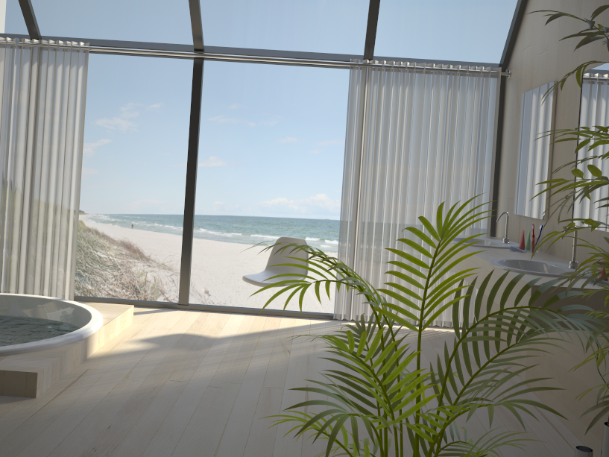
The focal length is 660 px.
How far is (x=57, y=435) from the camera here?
9.40 feet

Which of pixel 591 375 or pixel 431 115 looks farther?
pixel 431 115

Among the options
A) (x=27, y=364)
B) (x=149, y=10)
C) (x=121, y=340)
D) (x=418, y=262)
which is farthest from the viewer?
(x=149, y=10)

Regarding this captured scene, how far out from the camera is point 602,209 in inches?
132

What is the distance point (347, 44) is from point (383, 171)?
35.4 feet

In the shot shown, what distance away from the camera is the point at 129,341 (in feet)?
14.4

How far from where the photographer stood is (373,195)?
5211 millimetres

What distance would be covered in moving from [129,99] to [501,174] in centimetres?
1134

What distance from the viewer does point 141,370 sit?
380 cm

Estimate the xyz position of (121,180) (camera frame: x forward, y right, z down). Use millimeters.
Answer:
(14941, -4158, -1085)

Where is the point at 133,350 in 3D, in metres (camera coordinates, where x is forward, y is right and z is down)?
(4.20, -1.07, 0.76)

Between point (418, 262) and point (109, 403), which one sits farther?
point (109, 403)

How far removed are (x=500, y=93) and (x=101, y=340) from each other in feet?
11.5

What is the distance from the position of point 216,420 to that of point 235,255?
12627mm

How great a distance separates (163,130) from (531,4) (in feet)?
38.1

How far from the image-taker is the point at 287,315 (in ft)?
17.8

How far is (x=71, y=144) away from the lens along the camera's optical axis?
208 inches

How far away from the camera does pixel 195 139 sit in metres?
5.34

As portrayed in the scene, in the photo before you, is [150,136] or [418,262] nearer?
[418,262]

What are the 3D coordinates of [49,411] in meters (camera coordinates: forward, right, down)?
(3.12, -1.18, 0.84)

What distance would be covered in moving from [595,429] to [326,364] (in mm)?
1632

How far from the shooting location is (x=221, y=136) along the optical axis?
1542cm

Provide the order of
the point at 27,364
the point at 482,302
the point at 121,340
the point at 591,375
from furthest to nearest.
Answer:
1. the point at 482,302
2. the point at 121,340
3. the point at 27,364
4. the point at 591,375
